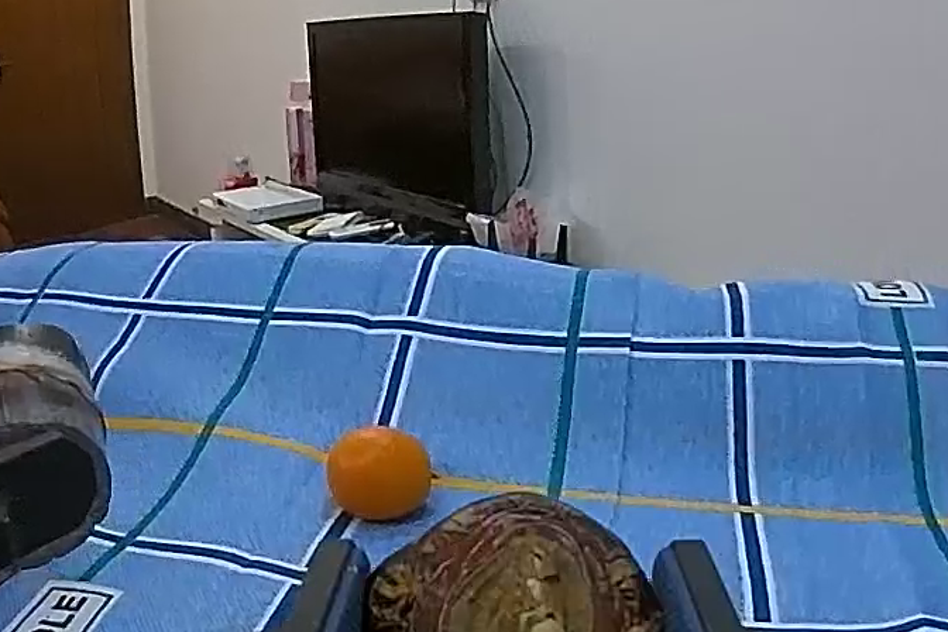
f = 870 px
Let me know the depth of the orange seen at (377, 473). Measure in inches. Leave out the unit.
12.6

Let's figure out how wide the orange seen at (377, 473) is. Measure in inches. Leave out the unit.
1.7

